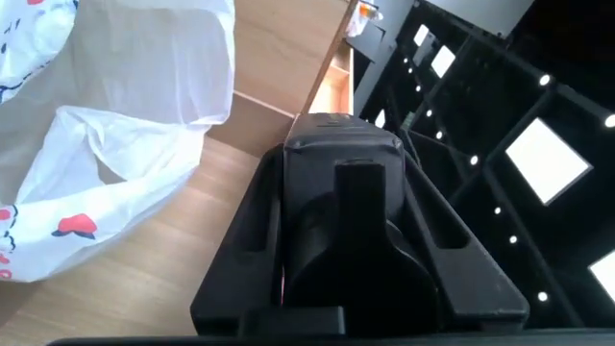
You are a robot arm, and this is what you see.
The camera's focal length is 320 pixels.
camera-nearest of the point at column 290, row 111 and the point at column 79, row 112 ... the point at column 79, row 112
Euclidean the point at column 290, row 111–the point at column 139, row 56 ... 39.9 cm
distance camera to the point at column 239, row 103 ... 69.7 cm
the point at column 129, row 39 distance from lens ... 33.0 cm
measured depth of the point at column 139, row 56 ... 34.6 cm
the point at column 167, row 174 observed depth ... 32.4 cm
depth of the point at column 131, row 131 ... 36.0 cm
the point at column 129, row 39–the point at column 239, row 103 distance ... 37.0 cm
